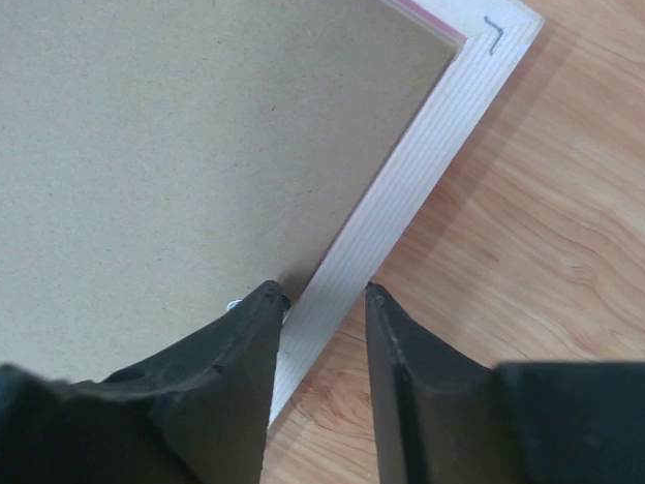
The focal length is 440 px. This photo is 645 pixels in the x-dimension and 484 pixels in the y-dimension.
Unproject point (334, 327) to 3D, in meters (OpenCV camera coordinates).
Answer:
(0.004, 0.031, 0.161)

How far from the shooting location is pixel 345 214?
0.497 ft

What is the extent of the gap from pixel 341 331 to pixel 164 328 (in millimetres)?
67

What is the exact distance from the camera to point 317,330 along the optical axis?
0.160 meters

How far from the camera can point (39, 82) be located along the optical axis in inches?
6.10

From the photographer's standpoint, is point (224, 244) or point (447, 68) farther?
point (224, 244)

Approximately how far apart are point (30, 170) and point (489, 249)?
6.51 inches

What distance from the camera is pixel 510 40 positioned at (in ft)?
0.423

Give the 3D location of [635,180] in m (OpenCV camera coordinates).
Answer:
(0.101, -0.020, 0.138)

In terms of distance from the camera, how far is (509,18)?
0.418ft

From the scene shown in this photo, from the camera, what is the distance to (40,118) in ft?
0.517

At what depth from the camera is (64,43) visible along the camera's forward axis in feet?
0.497

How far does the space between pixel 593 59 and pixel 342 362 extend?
0.131 m

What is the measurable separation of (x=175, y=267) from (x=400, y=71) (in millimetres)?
104

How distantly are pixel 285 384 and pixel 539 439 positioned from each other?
5.64 inches

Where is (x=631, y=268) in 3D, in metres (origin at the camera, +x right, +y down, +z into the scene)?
(0.104, 0.009, 0.144)

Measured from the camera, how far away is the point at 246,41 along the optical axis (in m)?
0.143

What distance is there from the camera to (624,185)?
0.138 meters

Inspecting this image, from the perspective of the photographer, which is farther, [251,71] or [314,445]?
[314,445]

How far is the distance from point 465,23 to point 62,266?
16.4 centimetres

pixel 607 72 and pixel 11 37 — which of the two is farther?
pixel 11 37
